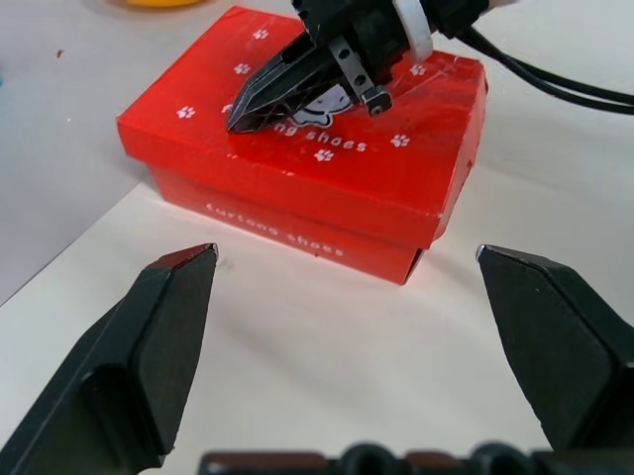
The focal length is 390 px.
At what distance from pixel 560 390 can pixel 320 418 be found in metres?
0.160

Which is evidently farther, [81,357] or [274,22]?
[274,22]

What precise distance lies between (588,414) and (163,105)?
0.264m

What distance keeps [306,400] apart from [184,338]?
15.4 cm

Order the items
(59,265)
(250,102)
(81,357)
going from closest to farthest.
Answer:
1. (81,357)
2. (250,102)
3. (59,265)

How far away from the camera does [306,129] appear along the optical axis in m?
0.239

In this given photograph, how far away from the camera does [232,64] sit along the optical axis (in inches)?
10.87

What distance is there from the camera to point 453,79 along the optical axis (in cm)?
26.6

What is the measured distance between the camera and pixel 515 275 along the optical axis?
8.6cm

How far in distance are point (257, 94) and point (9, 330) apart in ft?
0.708

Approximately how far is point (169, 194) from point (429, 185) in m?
0.188

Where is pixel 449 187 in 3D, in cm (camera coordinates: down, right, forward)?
(-2.7, 7.2, 21.2)

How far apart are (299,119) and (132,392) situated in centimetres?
20.8

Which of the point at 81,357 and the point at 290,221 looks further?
the point at 290,221

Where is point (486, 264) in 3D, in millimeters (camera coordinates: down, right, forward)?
(7, 42, 97)

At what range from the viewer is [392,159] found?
8.84 inches

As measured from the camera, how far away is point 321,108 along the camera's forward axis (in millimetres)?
250

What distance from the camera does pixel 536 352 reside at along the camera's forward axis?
0.253 feet

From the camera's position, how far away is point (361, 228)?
227 mm

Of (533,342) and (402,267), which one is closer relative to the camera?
(533,342)

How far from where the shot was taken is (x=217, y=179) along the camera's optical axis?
246mm

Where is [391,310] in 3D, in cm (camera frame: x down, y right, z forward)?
(4.6, 4.7, 24.6)

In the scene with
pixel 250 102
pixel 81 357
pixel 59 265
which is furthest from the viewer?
pixel 59 265
